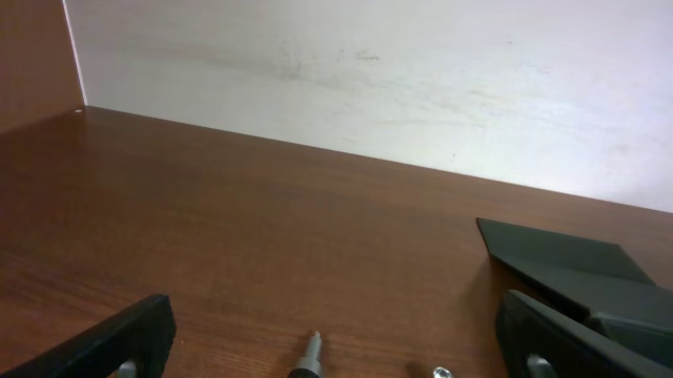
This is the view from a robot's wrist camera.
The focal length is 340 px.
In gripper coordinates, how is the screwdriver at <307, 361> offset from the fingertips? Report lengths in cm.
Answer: 2.0 centimetres left, 14.6 centimetres down, 9.4 centimetres forward.
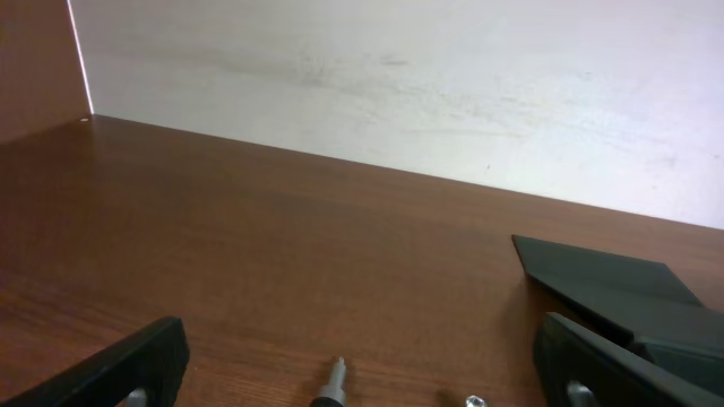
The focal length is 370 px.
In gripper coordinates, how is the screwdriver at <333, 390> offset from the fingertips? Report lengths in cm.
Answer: 1.9 centimetres left, 14.6 centimetres down, 9.3 centimetres forward.
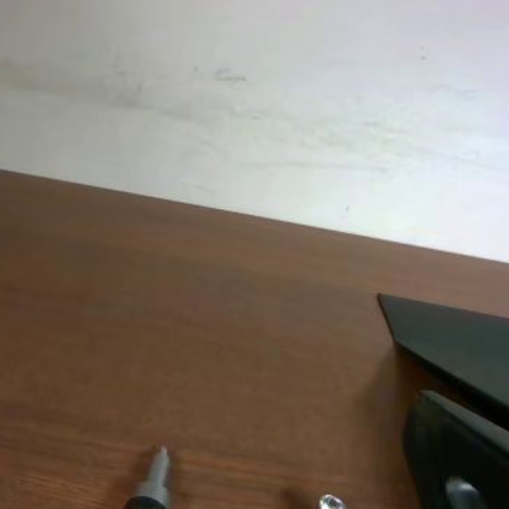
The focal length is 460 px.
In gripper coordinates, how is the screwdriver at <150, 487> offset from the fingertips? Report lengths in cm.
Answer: 2.0 centimetres left, 14.6 centimetres down, 9.4 centimetres forward.
